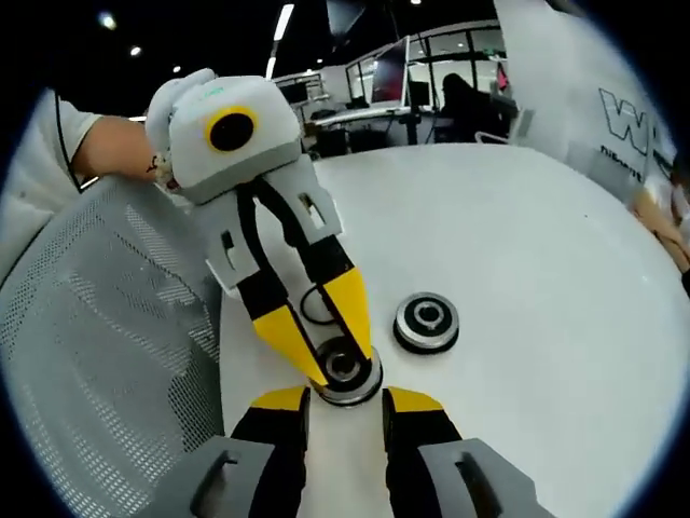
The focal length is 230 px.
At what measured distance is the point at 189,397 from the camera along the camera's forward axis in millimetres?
122

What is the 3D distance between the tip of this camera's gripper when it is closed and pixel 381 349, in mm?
29

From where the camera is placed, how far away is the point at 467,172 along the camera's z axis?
38.0cm

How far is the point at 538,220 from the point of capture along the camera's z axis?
23.7 cm

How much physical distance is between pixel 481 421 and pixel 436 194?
0.295 meters

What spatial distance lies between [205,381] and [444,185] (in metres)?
0.407

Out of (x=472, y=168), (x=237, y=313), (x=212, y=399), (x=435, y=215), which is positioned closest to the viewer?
(x=212, y=399)

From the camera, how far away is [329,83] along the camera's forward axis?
3.341m

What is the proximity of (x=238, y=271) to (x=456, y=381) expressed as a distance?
14.3cm

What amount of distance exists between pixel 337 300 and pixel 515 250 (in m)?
0.207

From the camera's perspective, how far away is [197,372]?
0.478 ft

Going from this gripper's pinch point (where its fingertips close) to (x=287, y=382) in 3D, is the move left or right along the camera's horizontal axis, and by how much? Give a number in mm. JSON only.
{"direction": "left", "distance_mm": 43}

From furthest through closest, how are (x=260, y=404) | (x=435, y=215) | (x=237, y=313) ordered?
(x=435, y=215) > (x=237, y=313) > (x=260, y=404)

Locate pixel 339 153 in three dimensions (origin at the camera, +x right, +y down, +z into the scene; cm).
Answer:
(-13.0, -178.3, 303.2)

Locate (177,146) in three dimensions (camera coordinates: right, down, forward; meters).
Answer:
(-0.083, -0.063, 0.075)

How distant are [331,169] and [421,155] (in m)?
0.222

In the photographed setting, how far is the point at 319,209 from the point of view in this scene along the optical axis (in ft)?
0.415

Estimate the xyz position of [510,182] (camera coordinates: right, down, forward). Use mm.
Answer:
(321, -181, 340)

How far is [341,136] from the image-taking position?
2.836m

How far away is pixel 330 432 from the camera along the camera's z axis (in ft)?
0.351

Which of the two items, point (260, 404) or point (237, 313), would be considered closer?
point (260, 404)

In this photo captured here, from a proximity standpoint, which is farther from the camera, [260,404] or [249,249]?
[249,249]

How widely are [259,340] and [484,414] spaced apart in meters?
0.164

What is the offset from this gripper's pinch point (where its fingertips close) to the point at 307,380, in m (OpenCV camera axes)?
(-0.030, 0.006, 0.008)

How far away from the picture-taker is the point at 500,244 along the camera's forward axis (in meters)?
0.208

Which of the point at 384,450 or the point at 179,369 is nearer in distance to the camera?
the point at 384,450

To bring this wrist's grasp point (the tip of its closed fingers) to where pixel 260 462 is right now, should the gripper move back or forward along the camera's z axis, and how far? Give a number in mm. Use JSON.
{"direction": "back", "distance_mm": 79}
